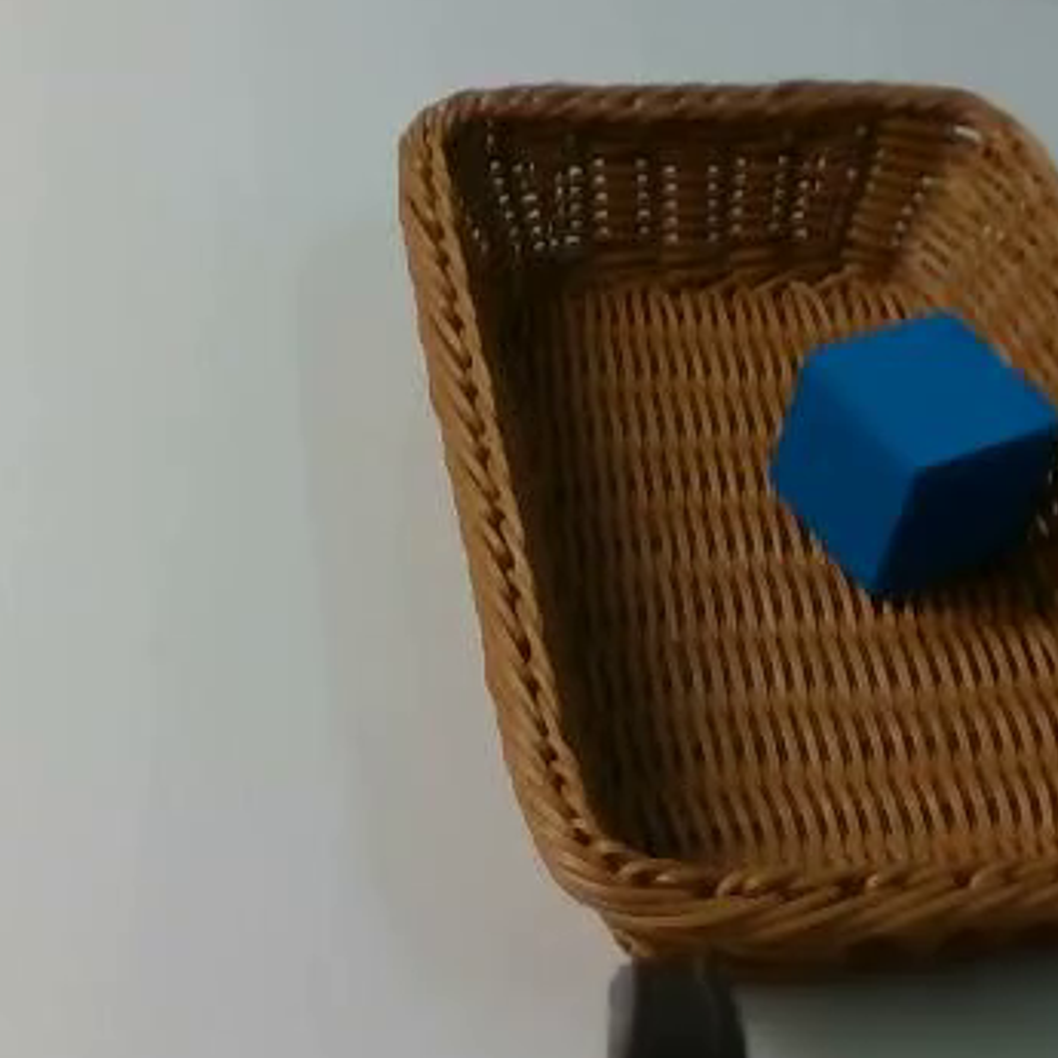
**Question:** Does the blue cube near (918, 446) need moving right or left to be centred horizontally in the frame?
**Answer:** left

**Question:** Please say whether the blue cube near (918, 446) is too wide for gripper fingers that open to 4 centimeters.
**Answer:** Yes

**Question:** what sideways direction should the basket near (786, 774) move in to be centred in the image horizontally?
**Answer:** left

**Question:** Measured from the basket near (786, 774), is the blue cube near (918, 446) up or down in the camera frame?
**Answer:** up

